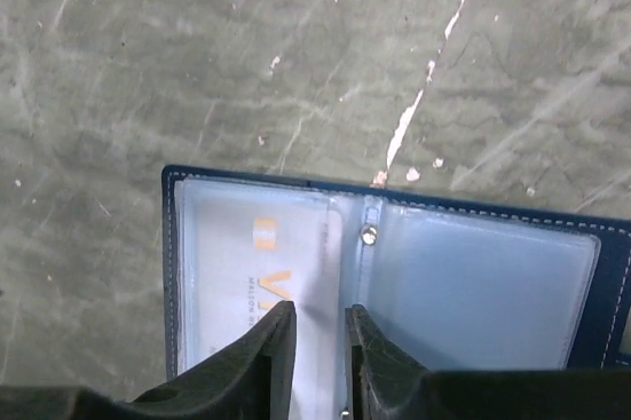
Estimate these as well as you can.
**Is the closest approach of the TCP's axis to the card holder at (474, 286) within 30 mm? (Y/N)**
N

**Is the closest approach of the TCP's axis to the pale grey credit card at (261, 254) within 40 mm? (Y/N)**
Y

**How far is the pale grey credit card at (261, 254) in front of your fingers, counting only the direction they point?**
1.0 in

